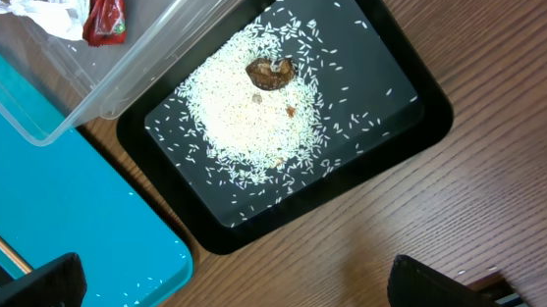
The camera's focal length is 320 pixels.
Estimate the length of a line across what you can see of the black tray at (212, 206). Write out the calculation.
True span ≈ 28.4 cm
Opposite edges: (159, 191), (399, 29)
Span in the image = sqrt((399 - 159)^2 + (191 - 29)^2) = 290 px
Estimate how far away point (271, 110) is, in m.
0.320
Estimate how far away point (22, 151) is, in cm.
43.2
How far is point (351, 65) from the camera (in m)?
0.288
